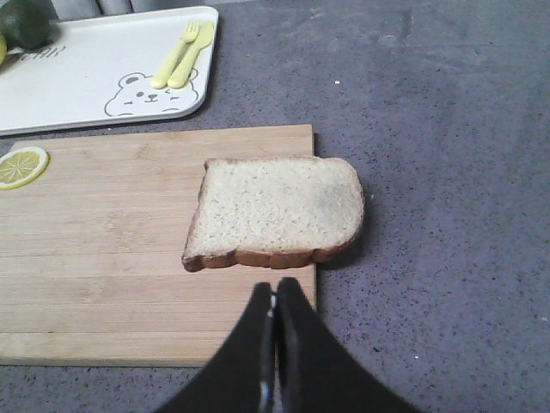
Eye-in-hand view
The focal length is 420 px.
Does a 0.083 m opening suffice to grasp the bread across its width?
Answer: no
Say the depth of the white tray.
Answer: 0.563 m
